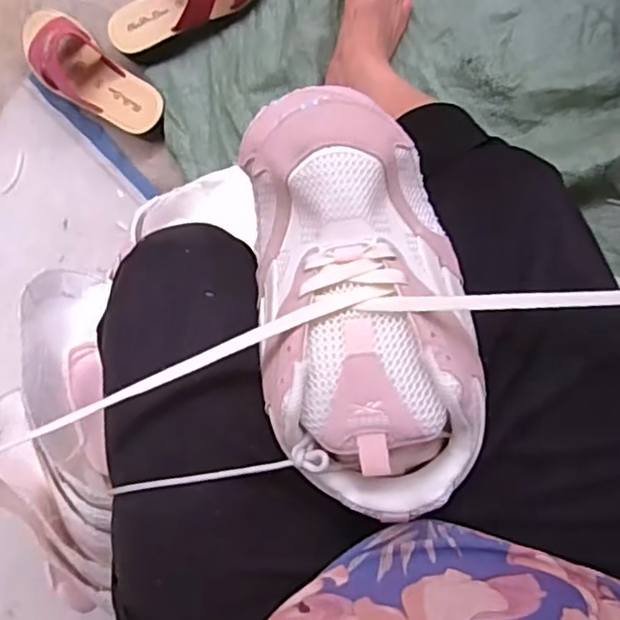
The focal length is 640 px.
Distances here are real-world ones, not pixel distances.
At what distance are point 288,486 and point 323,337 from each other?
9.5 centimetres

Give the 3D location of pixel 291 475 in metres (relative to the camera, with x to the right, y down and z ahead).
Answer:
(-0.011, 0.099, 0.379)

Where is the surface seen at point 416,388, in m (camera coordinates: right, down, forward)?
(0.057, 0.042, 0.340)

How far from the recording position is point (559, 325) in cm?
36.9

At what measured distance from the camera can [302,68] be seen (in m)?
0.745

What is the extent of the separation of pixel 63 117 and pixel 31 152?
6.2 cm

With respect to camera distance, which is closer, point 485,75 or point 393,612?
point 393,612

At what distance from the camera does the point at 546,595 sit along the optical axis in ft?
1.000

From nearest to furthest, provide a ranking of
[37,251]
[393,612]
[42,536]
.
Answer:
[393,612], [42,536], [37,251]

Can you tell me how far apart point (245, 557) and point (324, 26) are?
60.8cm

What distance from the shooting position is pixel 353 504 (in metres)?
0.357

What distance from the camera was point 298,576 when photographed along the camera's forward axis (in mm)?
358

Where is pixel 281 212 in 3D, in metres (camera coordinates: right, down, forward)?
(-0.017, -0.059, 0.386)

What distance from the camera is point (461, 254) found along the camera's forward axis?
15.84 inches

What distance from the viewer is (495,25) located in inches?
28.73

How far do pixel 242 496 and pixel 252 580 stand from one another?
45 mm

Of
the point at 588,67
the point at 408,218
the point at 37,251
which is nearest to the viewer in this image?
the point at 408,218

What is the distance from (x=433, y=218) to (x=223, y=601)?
256 mm

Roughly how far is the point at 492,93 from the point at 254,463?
1.769 ft

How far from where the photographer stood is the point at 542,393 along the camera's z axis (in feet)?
1.205

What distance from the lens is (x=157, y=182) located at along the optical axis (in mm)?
812

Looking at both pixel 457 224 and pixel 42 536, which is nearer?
pixel 457 224
